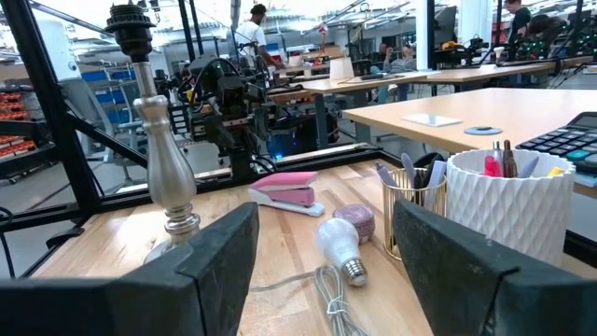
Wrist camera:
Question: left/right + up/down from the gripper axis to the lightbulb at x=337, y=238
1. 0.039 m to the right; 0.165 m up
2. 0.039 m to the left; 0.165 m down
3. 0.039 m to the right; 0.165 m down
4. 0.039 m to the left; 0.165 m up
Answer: 3. 0.039 m to the right; 0.165 m down

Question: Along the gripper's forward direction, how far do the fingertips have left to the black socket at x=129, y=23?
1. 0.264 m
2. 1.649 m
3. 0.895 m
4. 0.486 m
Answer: 1. 0.264 m

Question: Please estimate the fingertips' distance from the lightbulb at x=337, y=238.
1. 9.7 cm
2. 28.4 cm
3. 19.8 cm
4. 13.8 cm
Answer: 2. 28.4 cm

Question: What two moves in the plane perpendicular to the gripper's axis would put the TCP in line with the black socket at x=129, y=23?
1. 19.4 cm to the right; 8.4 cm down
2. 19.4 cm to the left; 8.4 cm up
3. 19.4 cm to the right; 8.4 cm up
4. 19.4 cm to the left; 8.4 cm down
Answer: 2. 19.4 cm to the left; 8.4 cm up

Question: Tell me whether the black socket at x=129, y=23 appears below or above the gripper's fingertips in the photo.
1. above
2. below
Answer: 1. above

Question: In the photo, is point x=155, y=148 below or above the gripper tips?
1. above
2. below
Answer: 1. above

